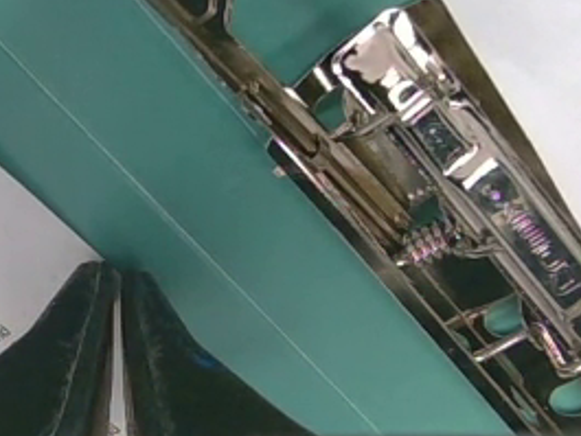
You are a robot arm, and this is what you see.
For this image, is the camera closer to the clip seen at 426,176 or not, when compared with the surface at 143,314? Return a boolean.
false

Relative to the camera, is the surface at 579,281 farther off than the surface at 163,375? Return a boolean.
true

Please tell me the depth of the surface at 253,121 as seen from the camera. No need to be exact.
Estimated at 13 centimetres.

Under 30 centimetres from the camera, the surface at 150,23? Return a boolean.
true

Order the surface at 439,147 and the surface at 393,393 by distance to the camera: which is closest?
Closer: the surface at 439,147

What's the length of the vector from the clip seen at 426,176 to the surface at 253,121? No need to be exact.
3 centimetres or so.

